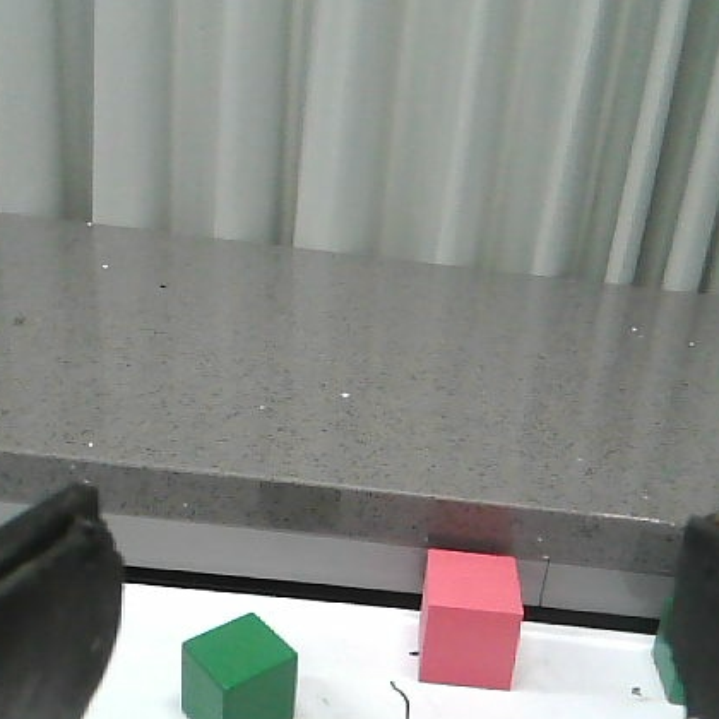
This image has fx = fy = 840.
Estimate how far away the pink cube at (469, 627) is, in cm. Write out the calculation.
True span ≈ 7.9 cm
Endpoints: (464, 684), (477, 556)
Span in the image = √((477 − 464)² + (684 − 556)²) = 129 px
Distance = focal length × true span ÷ span in the image = 840 × 7.9 ÷ 129 = 51.4 cm
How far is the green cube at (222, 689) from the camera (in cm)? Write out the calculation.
True span ≈ 7.4 cm
Endpoints: (184, 711), (294, 651)
Span in the image = √((294 − 184)² + (711 − 651)²) = 125 px
Distance = focal length × true span ÷ span in the image = 840 × 7.4 ÷ 125 = 49.7 cm
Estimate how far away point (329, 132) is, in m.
1.093
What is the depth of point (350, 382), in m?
0.731
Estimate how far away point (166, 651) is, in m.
0.537
